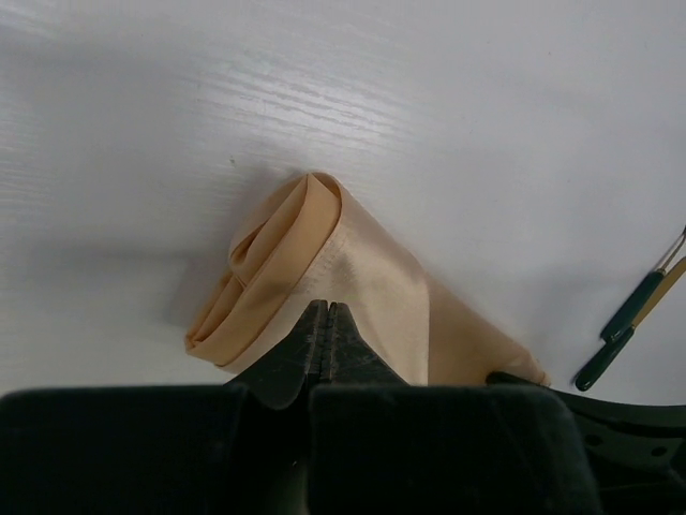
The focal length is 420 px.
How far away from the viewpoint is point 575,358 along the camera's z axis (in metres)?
0.37

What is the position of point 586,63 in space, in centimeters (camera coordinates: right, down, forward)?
(14.2, -11.8, 24.5)

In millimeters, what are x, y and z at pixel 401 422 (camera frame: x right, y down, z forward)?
(4, 12, 32)

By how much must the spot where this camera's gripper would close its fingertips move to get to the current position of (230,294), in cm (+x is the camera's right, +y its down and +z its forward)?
(-3.9, -0.4, 1.2)

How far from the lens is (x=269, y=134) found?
16.6cm

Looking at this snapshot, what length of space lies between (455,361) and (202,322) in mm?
175

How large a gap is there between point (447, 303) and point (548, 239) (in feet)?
0.30

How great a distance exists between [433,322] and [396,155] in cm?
10.7

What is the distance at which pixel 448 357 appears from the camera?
0.27 meters

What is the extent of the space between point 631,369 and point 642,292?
0.389ft

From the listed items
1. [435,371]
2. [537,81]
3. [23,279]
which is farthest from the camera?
[435,371]

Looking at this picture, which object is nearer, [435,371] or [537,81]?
[537,81]

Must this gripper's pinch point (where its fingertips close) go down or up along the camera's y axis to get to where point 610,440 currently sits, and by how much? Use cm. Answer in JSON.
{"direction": "down", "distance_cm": 7.8}

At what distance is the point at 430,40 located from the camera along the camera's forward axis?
187 millimetres

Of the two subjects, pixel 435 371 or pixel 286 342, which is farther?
pixel 435 371

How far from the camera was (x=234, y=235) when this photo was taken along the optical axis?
0.17m

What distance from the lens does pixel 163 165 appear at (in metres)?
0.15

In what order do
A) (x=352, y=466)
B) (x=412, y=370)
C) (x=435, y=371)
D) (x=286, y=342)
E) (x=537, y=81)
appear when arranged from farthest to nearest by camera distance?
1. (x=435, y=371)
2. (x=537, y=81)
3. (x=412, y=370)
4. (x=286, y=342)
5. (x=352, y=466)

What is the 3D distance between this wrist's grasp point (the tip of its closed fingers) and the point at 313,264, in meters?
0.02

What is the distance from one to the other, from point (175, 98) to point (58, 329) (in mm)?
94

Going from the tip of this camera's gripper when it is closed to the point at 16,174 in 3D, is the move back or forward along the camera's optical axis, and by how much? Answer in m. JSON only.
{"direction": "back", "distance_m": 0.020}

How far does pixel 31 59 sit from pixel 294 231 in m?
0.09

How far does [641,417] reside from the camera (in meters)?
0.23

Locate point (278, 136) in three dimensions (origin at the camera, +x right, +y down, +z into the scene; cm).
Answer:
(-2.7, -5.1, 16.8)

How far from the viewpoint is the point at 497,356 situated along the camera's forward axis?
11.48 inches

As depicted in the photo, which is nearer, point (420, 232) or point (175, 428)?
point (175, 428)

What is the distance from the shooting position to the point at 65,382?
0.521 ft
